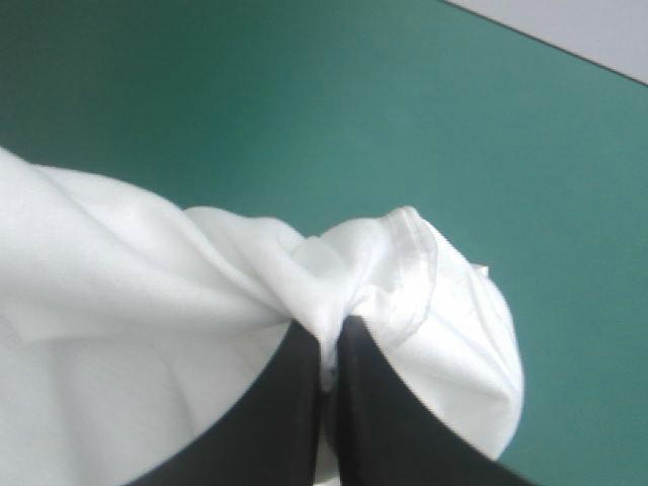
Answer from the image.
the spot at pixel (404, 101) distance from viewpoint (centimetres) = 29
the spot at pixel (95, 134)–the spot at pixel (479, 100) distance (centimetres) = 21
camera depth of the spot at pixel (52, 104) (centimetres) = 27
